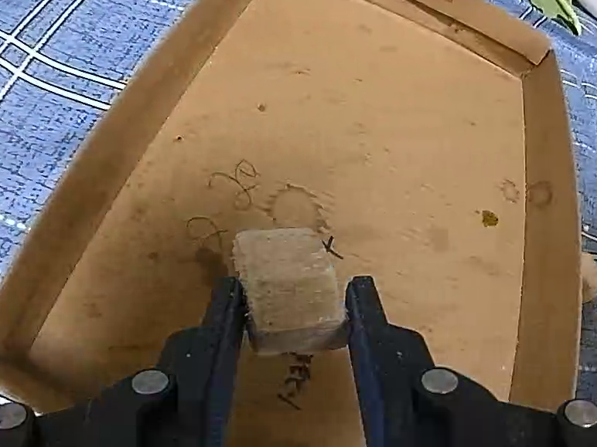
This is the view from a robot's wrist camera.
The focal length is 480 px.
Prompt: In a horizontally flipped, selfie-style version of this photo, is the cardboard tray @ (81, 187) on the left or right?
Response: right

Prompt: With the gripper at the image centre, which of its sides is more likely to bump the cardboard tray @ (81, 187), left or right?
Response: left

